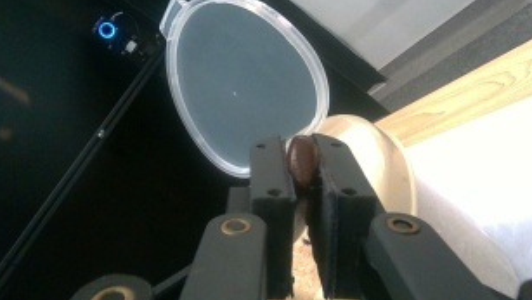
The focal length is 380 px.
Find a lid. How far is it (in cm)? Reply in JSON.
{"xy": [243, 66], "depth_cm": 26.5}
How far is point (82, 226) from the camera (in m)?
1.18
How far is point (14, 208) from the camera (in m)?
1.10
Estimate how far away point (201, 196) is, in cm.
142.3
